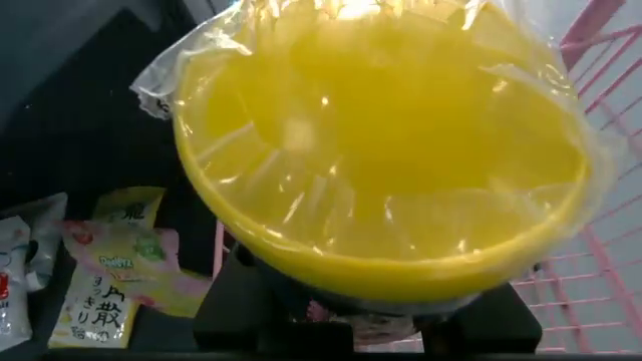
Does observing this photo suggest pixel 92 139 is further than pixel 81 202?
No

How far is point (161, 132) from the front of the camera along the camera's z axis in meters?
0.488

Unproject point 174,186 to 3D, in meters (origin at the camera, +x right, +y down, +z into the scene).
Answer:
(-0.263, 0.009, 0.603)

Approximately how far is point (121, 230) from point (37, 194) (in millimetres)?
414

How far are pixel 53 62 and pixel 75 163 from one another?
42.6 centimetres

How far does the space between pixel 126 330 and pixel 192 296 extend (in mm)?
166

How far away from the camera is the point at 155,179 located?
587 mm

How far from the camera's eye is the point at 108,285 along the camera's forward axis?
0.510 meters

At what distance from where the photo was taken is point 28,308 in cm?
53.9

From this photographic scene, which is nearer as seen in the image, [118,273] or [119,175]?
[118,273]

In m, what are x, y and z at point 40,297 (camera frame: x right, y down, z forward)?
(-0.462, 0.193, 0.549)

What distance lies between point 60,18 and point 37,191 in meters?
0.569

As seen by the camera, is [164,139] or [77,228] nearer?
[77,228]

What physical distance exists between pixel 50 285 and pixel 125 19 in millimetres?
502

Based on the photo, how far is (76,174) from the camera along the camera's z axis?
0.573 metres

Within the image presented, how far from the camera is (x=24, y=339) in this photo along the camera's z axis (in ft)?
1.686

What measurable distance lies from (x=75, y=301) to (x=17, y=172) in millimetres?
251

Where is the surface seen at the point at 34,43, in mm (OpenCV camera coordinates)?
(-160, -78, 186)

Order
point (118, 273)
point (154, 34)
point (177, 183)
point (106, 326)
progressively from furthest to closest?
point (177, 183)
point (106, 326)
point (118, 273)
point (154, 34)

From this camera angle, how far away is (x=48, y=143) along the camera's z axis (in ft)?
1.640

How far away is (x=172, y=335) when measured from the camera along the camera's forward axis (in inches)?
18.86

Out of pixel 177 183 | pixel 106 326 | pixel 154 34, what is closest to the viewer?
pixel 154 34

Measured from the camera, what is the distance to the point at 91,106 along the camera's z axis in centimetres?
43.0
